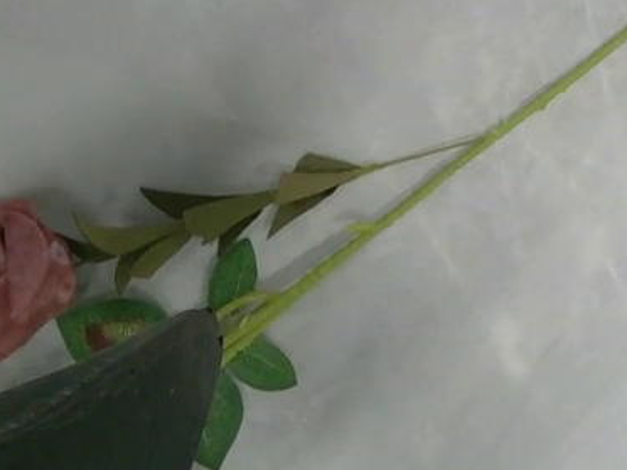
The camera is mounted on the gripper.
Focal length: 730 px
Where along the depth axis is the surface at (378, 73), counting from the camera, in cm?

The surface at (378, 73) sits about 32.5 cm away.

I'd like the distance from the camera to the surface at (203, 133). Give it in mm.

Looks like 299 mm.

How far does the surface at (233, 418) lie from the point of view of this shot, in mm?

Roughly 299 mm.

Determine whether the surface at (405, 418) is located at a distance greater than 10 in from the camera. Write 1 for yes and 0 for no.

1

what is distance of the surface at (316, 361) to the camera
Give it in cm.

31.3 cm or so.

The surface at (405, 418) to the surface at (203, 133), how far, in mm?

Best guess: 150 mm.

